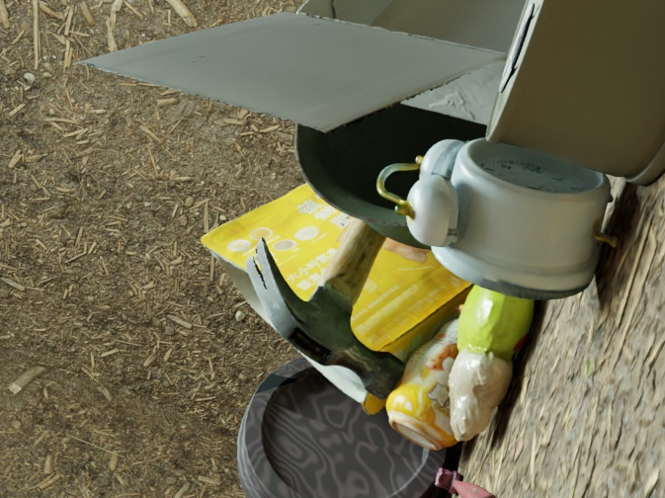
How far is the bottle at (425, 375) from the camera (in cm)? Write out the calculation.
Edge pixels: (445, 324), (444, 449)
True size ≈ 9.6 cm
Apparent size = √((445 - 444)² + (449 - 324)²) = 125 px
Focal length ≈ 910 px
Depth = focal length × true size / apparent size = 910 × 9.6 / 125 = 69.9 cm
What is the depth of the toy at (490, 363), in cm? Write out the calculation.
Edge pixels: (502, 294), (464, 441)
True size ≈ 9.8 cm
Apparent size = √((502 - 464)² + (441 - 294)²) = 152 px
Depth = focal length × true size / apparent size = 910 × 9.8 / 152 = 58.7 cm
